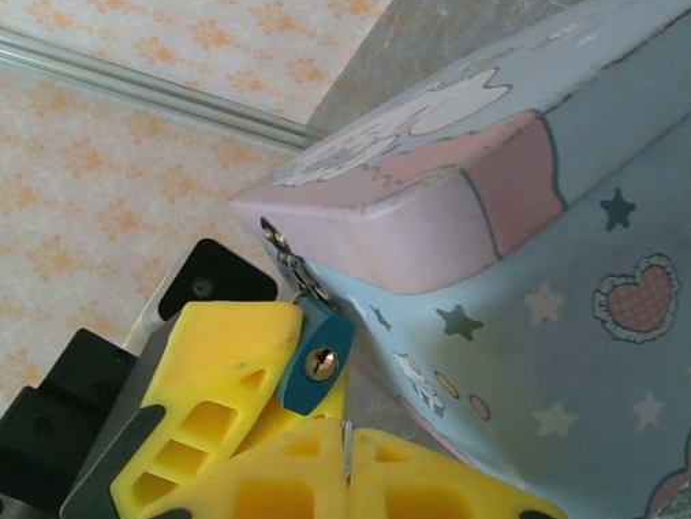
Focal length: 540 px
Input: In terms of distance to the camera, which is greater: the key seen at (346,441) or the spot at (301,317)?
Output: That would be the spot at (301,317).
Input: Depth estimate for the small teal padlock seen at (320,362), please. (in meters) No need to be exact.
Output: Around 0.13 meters.
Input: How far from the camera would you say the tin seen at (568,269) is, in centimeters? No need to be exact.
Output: It's about 8 centimeters away.
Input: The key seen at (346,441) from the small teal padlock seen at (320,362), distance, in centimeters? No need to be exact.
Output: approx 4 centimeters
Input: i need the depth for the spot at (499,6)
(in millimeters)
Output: Estimated at 332 millimeters.
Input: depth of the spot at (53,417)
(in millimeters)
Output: Somewhere near 161 millimeters.
